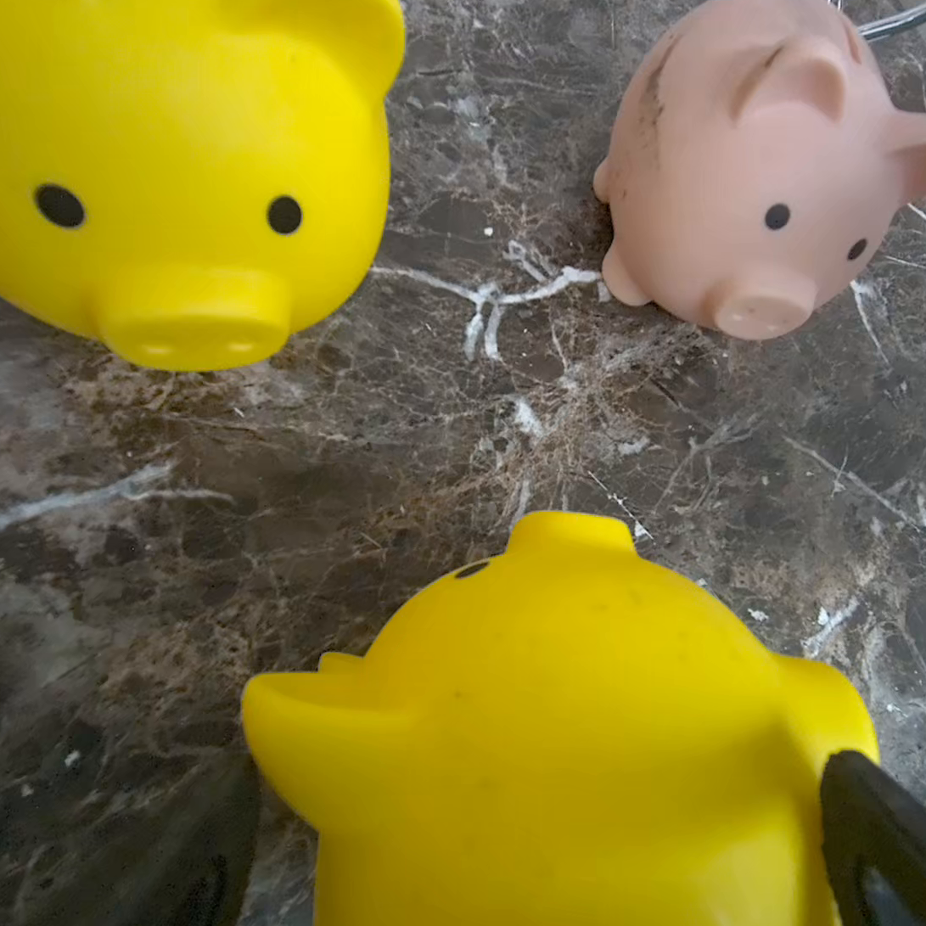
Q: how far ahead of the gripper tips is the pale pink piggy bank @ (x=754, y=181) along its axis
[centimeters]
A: 13.6 cm
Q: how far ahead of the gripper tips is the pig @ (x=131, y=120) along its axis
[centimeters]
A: 4.9 cm
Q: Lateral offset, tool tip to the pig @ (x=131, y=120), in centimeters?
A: left 6.9 cm
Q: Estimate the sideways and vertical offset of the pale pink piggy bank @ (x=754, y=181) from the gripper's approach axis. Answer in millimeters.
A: right 69 mm and up 81 mm
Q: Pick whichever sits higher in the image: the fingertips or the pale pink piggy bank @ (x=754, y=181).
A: the pale pink piggy bank @ (x=754, y=181)
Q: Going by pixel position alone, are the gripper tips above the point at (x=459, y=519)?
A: no
